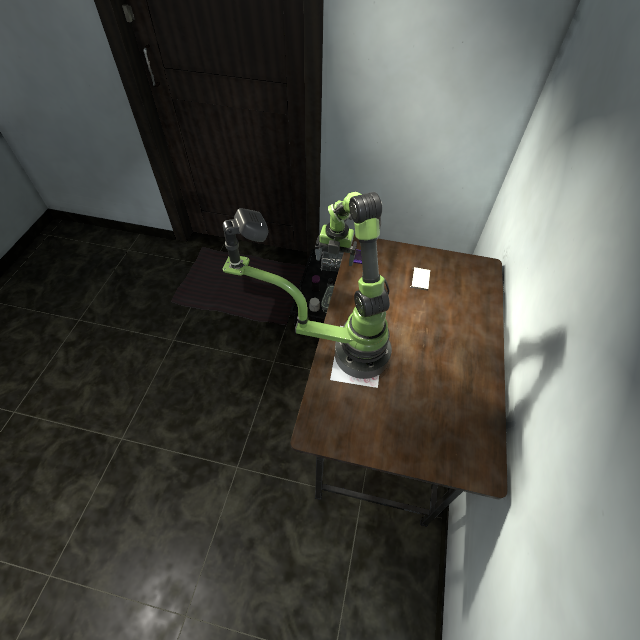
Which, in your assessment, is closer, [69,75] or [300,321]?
[300,321]

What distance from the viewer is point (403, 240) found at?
232.8 cm

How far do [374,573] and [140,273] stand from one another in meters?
2.02

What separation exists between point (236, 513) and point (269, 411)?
0.47 meters

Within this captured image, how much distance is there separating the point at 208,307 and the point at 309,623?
1.57 m

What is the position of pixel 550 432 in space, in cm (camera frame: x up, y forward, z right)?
(-25.9, 98.8, 53.1)

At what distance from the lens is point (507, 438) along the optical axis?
1252 mm

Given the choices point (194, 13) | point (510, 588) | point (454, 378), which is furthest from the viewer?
point (194, 13)

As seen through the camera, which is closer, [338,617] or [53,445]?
[338,617]

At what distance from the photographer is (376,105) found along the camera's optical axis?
5.861 ft

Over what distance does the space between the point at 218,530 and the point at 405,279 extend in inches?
49.60

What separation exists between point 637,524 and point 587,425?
222 millimetres

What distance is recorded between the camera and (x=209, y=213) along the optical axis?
103.19 inches

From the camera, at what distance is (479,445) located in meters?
1.21

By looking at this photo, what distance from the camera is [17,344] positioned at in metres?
2.27

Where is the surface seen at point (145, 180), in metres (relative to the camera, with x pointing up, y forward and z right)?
(0.785, 2.415, -0.982)

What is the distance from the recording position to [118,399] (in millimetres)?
2092

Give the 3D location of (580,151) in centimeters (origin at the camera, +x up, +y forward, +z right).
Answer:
(44.6, 113.5, 68.9)

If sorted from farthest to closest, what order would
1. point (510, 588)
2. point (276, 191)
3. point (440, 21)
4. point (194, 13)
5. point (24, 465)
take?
point (276, 191)
point (24, 465)
point (194, 13)
point (440, 21)
point (510, 588)

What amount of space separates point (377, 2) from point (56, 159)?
6.417 ft

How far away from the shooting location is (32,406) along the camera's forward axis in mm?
2064

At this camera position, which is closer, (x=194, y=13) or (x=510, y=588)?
(x=510, y=588)

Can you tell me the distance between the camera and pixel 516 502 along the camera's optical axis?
1.10m
